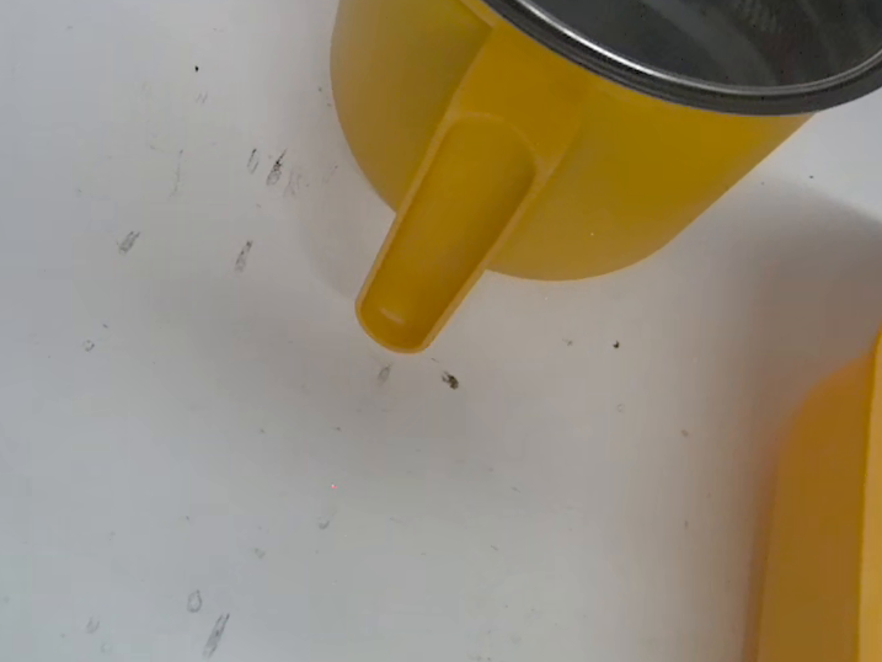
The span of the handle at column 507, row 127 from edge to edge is 28 mm.
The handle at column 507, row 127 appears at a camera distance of 194 mm.
